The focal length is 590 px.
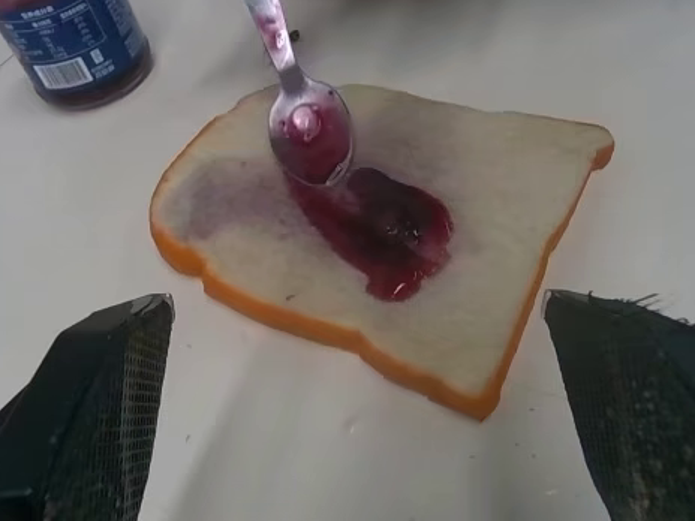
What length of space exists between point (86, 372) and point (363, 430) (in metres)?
0.098

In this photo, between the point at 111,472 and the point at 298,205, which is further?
the point at 298,205

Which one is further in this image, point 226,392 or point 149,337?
point 226,392

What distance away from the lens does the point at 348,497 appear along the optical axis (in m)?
0.145

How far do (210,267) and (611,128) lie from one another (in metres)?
0.144

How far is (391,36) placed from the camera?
0.263 meters

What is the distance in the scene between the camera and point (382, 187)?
0.191 metres

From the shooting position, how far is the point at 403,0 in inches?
10.96

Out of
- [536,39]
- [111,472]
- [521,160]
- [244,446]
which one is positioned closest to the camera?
[111,472]

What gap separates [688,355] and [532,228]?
0.339ft

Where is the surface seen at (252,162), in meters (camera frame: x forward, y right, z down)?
(0.207, -0.034, -0.035)

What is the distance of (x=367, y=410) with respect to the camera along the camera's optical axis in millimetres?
159

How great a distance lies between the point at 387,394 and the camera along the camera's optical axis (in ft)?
0.527

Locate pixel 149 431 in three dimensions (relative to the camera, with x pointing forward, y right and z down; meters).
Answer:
(0.091, -0.031, 0.027)

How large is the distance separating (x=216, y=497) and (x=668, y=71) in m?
0.210

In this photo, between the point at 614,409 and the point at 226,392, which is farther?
the point at 226,392

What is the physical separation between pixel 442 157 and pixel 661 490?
0.450 ft

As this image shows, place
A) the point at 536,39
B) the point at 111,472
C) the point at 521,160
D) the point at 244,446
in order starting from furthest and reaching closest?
the point at 536,39 → the point at 521,160 → the point at 244,446 → the point at 111,472

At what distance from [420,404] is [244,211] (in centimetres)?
8.4

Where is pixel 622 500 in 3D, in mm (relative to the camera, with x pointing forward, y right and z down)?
(82, 37, 33)

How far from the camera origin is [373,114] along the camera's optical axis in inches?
8.43

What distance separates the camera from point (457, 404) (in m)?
0.151

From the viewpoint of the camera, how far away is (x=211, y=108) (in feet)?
0.832
